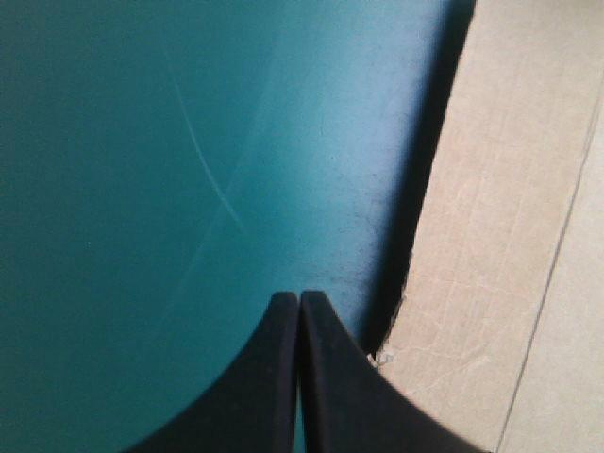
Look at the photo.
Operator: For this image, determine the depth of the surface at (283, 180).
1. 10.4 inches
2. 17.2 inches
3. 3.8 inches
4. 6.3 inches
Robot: 1
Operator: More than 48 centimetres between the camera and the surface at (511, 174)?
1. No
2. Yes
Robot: 1
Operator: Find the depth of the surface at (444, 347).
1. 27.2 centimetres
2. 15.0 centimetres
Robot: 1
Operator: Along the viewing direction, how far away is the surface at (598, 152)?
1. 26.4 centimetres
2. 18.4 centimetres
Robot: 1
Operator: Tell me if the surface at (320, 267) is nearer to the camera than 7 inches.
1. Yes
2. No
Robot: 2
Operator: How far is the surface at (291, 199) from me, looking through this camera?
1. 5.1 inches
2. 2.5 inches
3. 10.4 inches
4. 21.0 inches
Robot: 3
